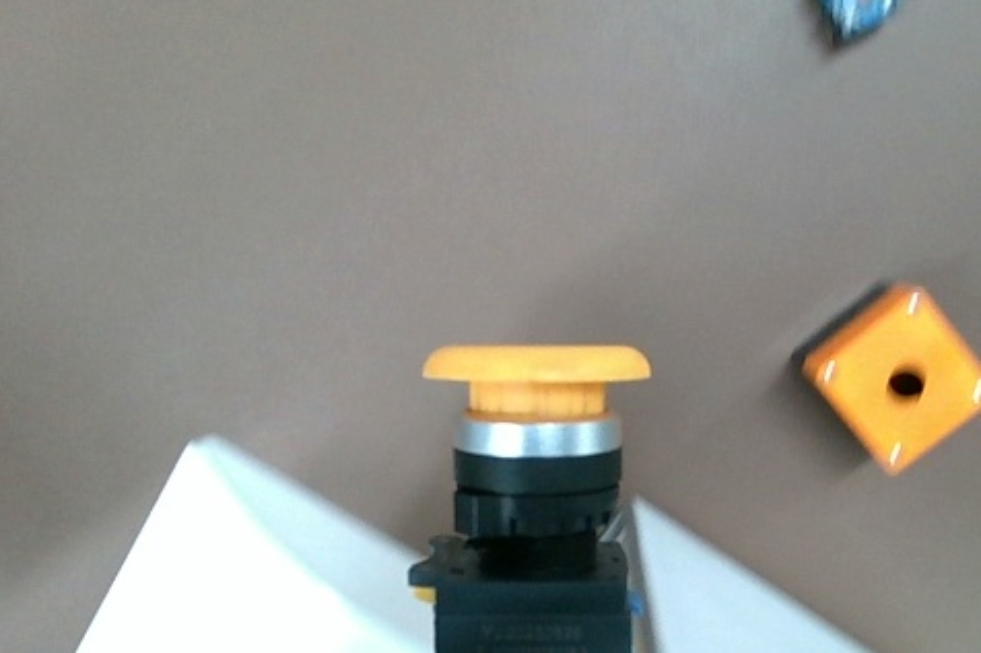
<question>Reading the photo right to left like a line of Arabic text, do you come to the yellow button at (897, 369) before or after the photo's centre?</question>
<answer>before</answer>
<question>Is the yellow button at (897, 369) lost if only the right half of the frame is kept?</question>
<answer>no</answer>
